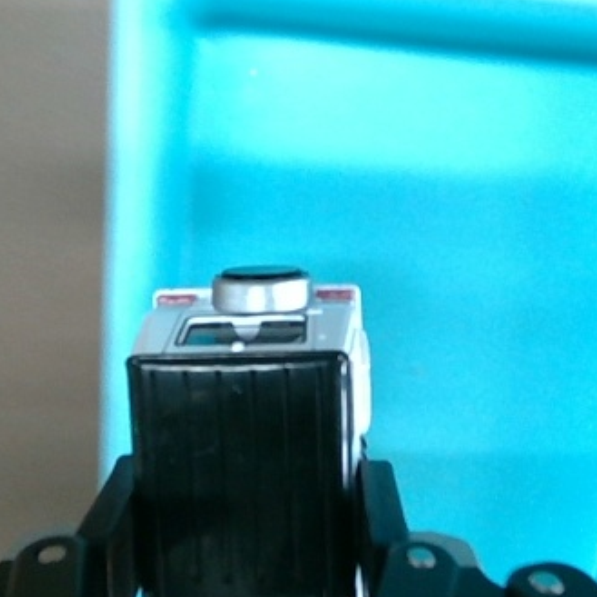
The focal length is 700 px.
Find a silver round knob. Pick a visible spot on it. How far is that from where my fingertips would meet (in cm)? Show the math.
Where the fingertips would meet: at (259, 499), depth ≈ 16.4 cm
Silver round knob: at (251, 287), depth ≈ 15.8 cm
Forward = object depth - fingertip depth = 15.8 - 16.4 = -0.6 cm
Right of the fingertips ≈ -0.1 cm
Down from the fingertips ≈ -5.0 cm
Total distance = √(forward² + right² + down²) = √((-0.6)² + (-0.1)² + (-5.0)²) = 5.0 cm
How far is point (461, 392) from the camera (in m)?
0.34
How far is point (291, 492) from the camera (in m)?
0.14
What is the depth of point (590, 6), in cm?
19.9
